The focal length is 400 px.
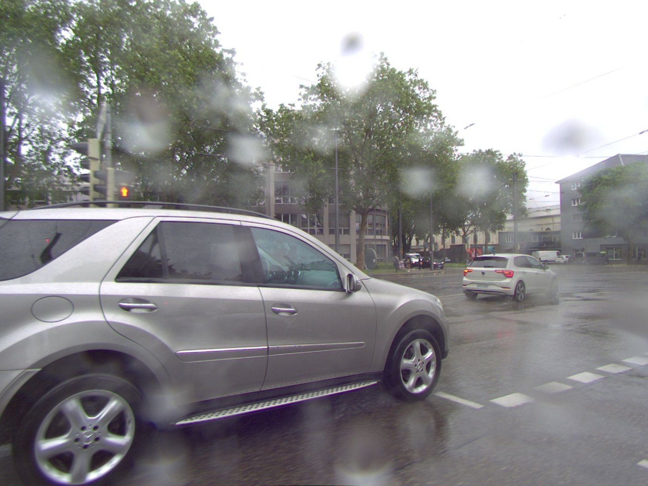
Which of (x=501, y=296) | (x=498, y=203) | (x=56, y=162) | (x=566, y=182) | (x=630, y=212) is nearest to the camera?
(x=501, y=296)

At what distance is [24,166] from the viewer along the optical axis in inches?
1275

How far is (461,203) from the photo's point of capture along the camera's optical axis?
225 ft

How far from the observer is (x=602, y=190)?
5447cm

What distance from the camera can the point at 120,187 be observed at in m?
8.26

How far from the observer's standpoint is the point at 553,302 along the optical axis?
11190 mm

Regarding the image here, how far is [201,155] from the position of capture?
38345 mm

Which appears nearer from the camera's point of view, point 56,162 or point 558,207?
point 56,162

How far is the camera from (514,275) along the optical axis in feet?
39.8

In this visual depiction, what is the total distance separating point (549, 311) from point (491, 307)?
7.50ft

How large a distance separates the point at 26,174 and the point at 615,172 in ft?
216

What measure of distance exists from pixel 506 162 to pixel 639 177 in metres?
17.5

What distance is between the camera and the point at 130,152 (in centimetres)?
2361

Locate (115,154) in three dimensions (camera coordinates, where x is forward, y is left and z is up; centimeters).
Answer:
(2371, 1263, 510)

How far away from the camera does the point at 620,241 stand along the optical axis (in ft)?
211

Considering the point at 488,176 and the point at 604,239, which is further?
the point at 604,239

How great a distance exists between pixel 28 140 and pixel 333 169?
26.2 metres

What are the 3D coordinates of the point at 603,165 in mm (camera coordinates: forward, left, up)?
(58012, -39683, 10614)

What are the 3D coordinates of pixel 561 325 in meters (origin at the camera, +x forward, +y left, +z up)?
(7.93, -4.62, -1.55)

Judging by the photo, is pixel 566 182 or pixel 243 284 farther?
pixel 566 182

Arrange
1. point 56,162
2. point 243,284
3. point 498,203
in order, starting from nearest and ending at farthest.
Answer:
point 243,284 → point 56,162 → point 498,203

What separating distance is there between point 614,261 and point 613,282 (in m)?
47.2

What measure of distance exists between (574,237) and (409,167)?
167 feet
